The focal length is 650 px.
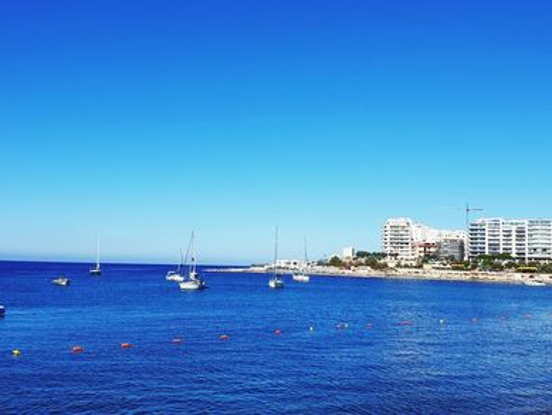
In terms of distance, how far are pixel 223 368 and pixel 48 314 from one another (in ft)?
128

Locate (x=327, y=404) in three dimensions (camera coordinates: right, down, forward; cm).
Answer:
(262, 1009, 3338)

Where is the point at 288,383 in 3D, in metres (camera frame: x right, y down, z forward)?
(0.75, 10.26, 38.06)

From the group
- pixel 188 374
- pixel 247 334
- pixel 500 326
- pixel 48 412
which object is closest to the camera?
pixel 48 412

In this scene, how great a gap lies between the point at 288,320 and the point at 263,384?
3502 centimetres

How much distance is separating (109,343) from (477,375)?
2827cm

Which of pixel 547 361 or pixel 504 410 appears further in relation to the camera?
pixel 547 361

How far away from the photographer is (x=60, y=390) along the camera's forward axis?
3498 centimetres

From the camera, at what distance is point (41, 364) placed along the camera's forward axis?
42.2 metres

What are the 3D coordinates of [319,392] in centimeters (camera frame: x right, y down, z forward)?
(240, 1012, 3553)

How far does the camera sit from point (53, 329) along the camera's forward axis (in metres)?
60.8

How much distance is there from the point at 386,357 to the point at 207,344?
46.9 ft

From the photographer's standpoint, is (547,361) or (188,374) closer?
(188,374)

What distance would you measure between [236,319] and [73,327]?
1847 centimetres

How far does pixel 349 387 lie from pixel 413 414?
6027mm

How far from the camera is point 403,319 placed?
7714cm

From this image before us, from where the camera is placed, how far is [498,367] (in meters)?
44.6

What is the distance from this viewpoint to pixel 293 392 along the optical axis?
3553cm

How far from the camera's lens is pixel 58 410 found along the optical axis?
31.0 meters

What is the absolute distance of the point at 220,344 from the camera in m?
52.5

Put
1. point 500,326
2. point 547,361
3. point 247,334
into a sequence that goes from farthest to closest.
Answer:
point 500,326 > point 247,334 > point 547,361

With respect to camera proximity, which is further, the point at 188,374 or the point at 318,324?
the point at 318,324

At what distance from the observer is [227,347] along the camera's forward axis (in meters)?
51.0
